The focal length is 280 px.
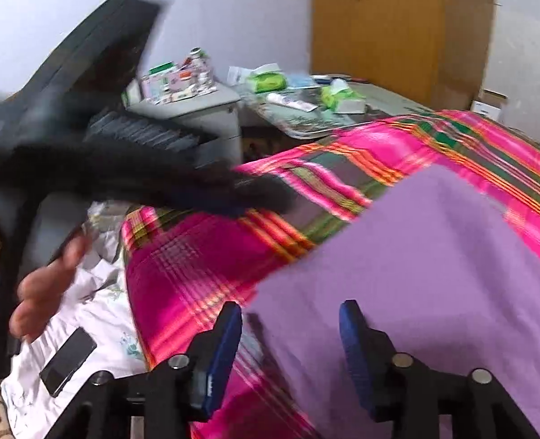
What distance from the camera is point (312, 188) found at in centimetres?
25.9

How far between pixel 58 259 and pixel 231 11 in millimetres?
1447

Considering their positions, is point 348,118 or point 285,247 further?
point 348,118

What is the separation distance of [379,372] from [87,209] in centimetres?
13.5

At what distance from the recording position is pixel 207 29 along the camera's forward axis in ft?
3.60

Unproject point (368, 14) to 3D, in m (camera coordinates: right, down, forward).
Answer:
(0.417, -0.937, 0.938)

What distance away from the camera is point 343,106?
740 millimetres

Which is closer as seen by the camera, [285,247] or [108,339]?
[285,247]

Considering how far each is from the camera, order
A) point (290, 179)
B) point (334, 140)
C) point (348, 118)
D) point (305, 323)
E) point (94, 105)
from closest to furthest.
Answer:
point (94, 105) → point (305, 323) → point (290, 179) → point (334, 140) → point (348, 118)

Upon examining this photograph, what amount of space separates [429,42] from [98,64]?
3.754 feet

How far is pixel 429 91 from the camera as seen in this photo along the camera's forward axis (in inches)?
34.64

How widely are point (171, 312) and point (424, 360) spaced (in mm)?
157

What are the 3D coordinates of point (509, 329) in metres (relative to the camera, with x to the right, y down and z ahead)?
(0.148, 0.067, 0.114)

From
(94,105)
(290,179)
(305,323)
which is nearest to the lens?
(94,105)

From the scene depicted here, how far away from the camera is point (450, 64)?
2.722 ft

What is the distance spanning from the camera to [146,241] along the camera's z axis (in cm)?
22.0

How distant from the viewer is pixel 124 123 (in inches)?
3.20

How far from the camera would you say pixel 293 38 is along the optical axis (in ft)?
4.36

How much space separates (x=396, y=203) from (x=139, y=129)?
176 mm

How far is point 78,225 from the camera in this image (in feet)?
0.36

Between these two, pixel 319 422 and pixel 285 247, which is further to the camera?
pixel 285 247

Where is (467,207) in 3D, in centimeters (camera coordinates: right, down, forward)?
(14.5, -1.1, 16.7)

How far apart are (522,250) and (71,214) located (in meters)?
0.26
